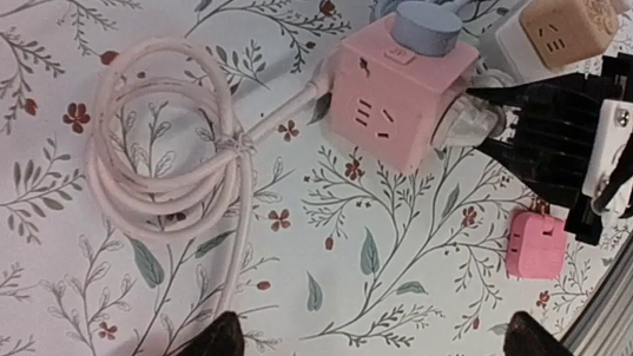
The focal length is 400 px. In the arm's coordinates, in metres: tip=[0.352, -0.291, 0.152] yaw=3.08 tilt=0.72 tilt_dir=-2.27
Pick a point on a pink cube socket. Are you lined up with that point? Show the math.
Pink cube socket: at (394, 93)
Where the gripper would land, going straight down: (256, 246)
Offset right in the picture ~ 0.054 m
Offset up in the picture ~ 0.084 m
Picture right, in the arm's axes = (cos(yaw), sin(yaw)) = (cos(3.08), sin(3.08)) = (-0.998, 0.062)
Picture up, in the arm's axes = (-sin(yaw), cos(yaw)) = (-0.062, -0.998)
Move = offset right * picture right + offset up * picture up = 0.054 * (-0.998, 0.062) + 0.084 * (-0.062, -0.998) = (-0.059, -0.080) m
New position = tip + move = (0.352, -0.291) + (-0.059, -0.080) = (0.293, -0.371) m
Length of the move = sqrt((-0.059)**2 + (-0.080)**2) = 0.099 m
Lined up (within 0.02 m)? 0.099 >= 0.02, so no
